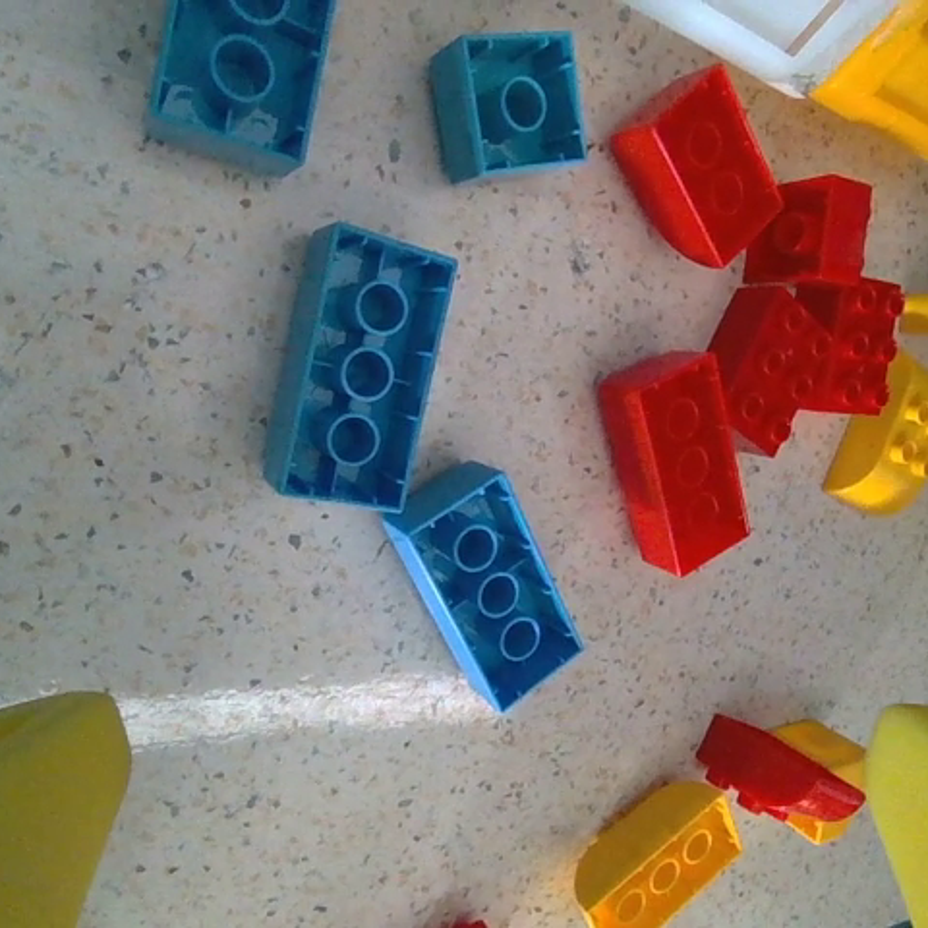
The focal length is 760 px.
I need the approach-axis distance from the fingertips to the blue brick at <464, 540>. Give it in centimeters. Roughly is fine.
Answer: about 11 centimeters
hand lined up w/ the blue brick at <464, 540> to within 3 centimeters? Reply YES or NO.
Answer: NO
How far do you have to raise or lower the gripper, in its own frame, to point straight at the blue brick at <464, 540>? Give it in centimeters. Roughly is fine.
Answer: 4 centimeters down
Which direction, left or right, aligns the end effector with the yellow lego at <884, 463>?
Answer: right
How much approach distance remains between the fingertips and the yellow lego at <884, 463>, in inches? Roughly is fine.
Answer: about 7 inches
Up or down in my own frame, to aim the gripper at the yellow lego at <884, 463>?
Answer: down
